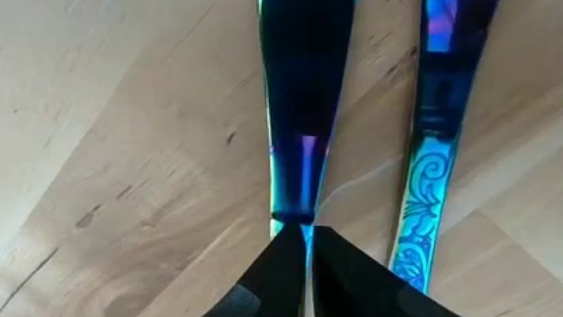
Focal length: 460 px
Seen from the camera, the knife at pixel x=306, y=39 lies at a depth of 9.6 centimetres.
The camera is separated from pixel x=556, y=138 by 10.7 centimetres.
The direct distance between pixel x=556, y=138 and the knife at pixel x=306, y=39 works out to 6.3 centimetres.
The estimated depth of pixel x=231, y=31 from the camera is 9.7 centimetres.
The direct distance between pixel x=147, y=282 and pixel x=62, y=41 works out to 7.3 centimetres.
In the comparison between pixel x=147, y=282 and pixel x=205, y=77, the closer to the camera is pixel x=205, y=77.
